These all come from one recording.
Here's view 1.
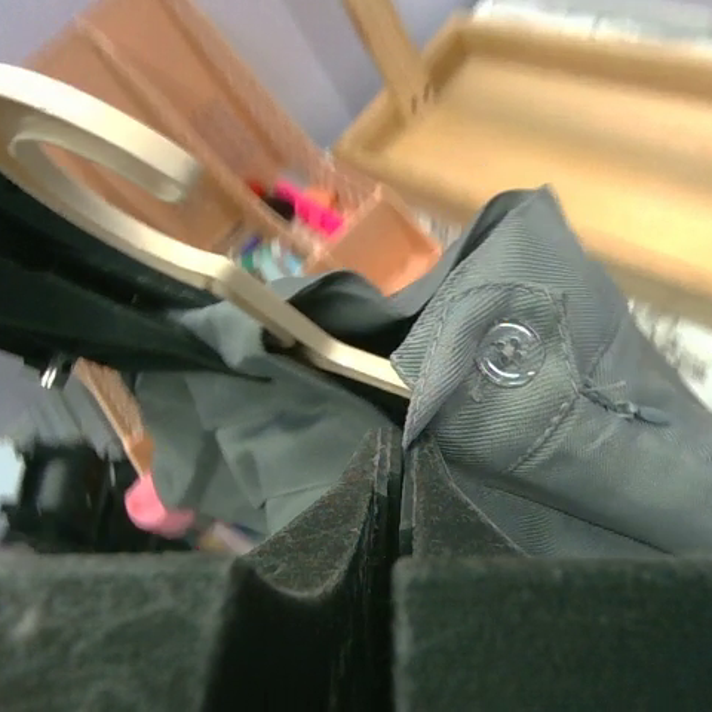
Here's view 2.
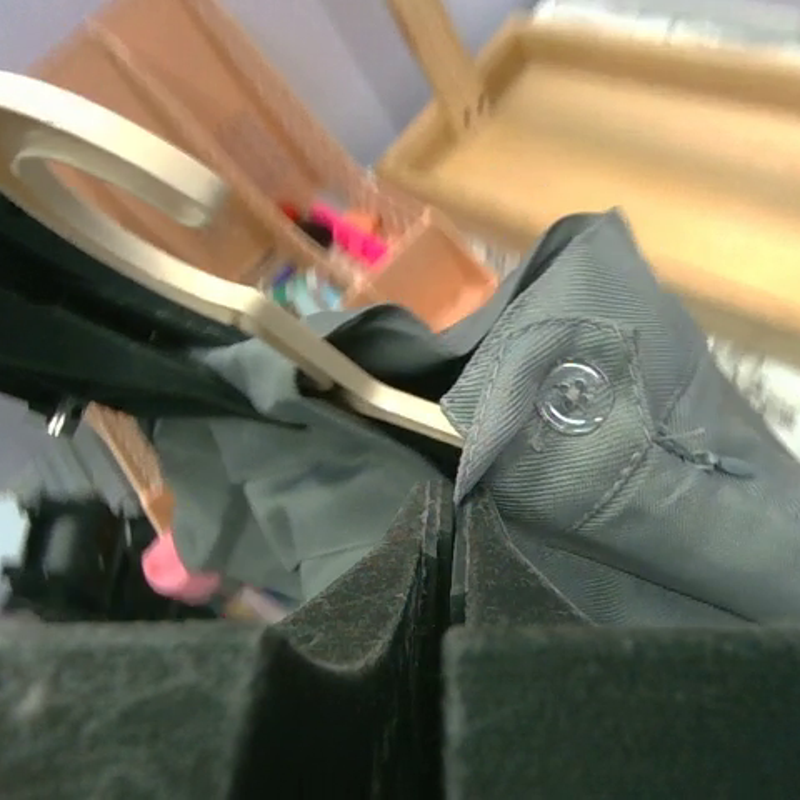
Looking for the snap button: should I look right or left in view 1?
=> Right.
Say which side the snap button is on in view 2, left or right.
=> Right.
